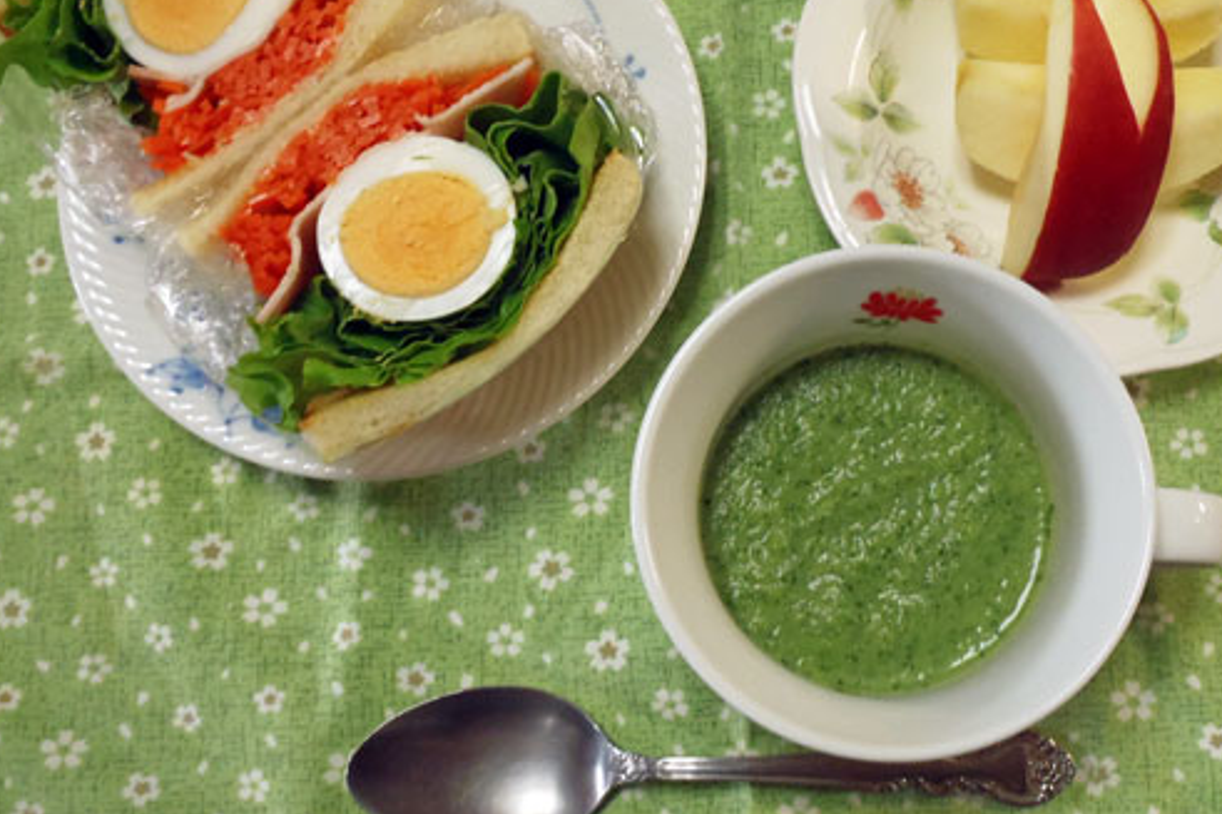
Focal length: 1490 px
* **the metal spoon seen at (581, 767) camera range (cm):** 37.6
* **depth reading for the white plate seen at (578, 344) (cm):** 37.9
* **nearer of pixel (222, 790) and the white mug seen at (1066, 441):** white mug seen at (1066, 441)
